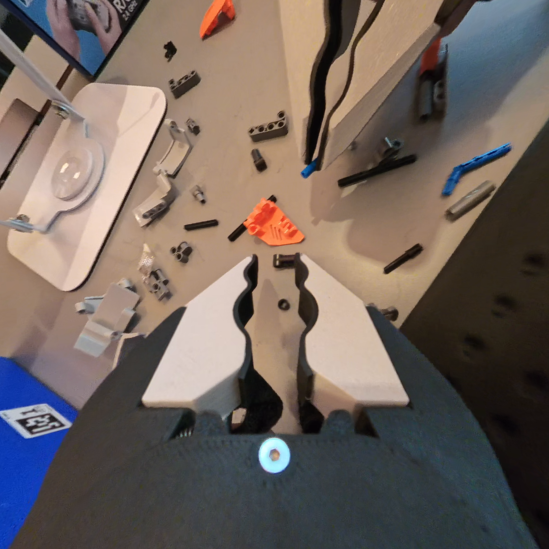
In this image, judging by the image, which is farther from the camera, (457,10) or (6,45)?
(6,45)

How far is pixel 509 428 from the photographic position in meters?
0.098

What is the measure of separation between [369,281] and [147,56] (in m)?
0.347

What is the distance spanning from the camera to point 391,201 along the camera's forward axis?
0.511 feet

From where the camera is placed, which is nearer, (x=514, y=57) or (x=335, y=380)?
(x=335, y=380)

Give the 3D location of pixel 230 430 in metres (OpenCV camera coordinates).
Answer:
(-0.015, 0.053, 0.082)

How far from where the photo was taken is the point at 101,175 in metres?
0.265

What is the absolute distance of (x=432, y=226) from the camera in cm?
14.4

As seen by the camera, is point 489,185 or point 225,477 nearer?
point 225,477

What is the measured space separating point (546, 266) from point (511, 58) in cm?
13.2

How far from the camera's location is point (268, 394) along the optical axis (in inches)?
3.27

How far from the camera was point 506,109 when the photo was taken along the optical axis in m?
0.144

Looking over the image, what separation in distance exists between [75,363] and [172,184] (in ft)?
0.606

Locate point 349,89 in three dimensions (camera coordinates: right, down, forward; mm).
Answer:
(31, -75, 104)

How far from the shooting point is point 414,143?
0.159m

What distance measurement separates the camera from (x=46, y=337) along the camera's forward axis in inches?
9.68

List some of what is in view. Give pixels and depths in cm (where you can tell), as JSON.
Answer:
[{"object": "blue angled beam", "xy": [465, 166], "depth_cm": 14.1}, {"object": "small black connector", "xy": [283, 260], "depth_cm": 16.8}, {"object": "small black ring", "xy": [283, 304]}, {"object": "black axle", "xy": [236, 233], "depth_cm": 18.7}, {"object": "clear dome", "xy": [70, 174]}]
